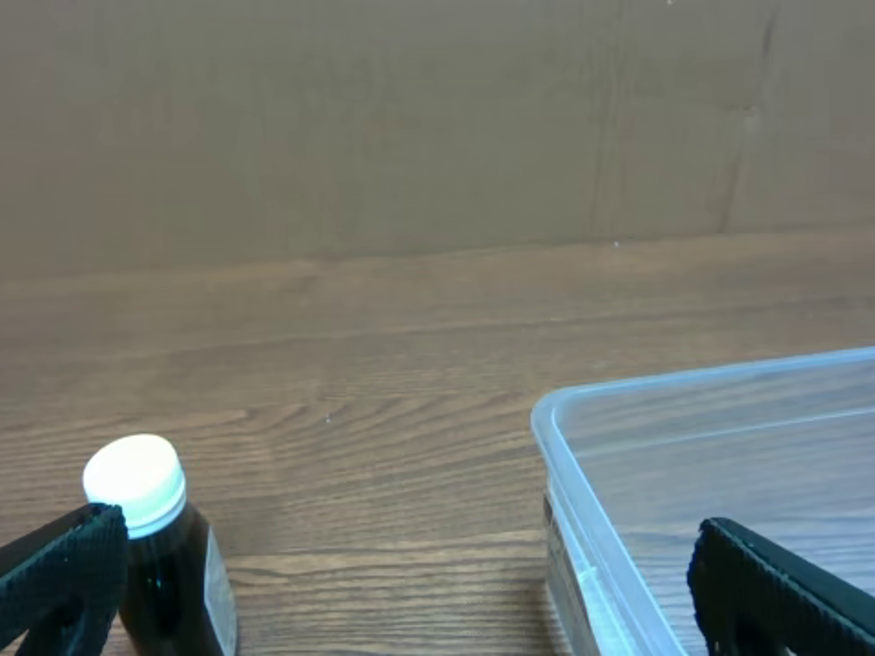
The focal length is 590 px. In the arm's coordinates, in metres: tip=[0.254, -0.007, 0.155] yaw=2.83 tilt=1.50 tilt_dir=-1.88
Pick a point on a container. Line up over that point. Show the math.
Container: pixel (824, 447)
Going straight down, the gripper lands: below the picture
Gap right in the picture ≈ 0.193 m
Gap up in the picture ≈ 0.145 m
Picture right, in the arm's axes = (cos(yaw), sin(yaw)) = (cos(2.83), sin(2.83)) = (-0.952, 0.307)
Picture up, in the arm's axes = (-sin(yaw), cos(yaw)) = (-0.307, -0.952)
Move = gap right × picture right + gap up × picture up = 0.193 × (-0.952, 0.307) + 0.145 × (-0.307, -0.952) = (-0.228, -0.079) m
Target = tip + move = (0.254, -0.007) + (-0.228, -0.079) = (0.026, -0.086) m
Length of the move = √((-0.228)² + (-0.079)²) = 0.241 m
Lined up to begin with (within 0.02 m)? 0.241 ≥ 0.02, so no
